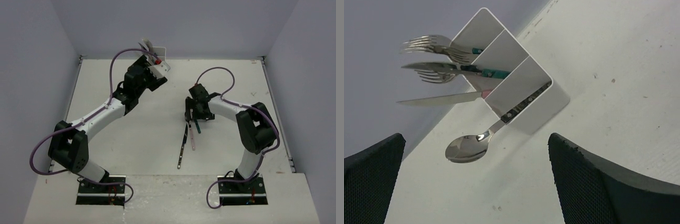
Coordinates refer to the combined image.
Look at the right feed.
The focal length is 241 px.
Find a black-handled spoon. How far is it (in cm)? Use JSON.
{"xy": [468, 147], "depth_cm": 30.2}
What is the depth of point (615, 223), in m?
0.071
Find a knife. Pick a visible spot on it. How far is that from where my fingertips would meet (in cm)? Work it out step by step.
Where the fingertips would meet: at (473, 151), depth ~ 14.8 cm
Knife: at (439, 100), depth ~ 33.1 cm
Forward = object depth - fingertip depth = 33.1 - 14.8 = 18.3 cm
Right of the fingertips ~ -5.6 cm
Down from the fingertips ~ -3.9 cm
Distance = sqrt(forward**2 + right**2 + down**2) = sqrt(18.3**2 + (-5.6)**2 + (-3.9)**2) = 19.5 cm
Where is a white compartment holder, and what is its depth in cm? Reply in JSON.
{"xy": [531, 88], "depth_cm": 38.3}
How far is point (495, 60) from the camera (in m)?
0.374
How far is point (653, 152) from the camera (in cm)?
28.7
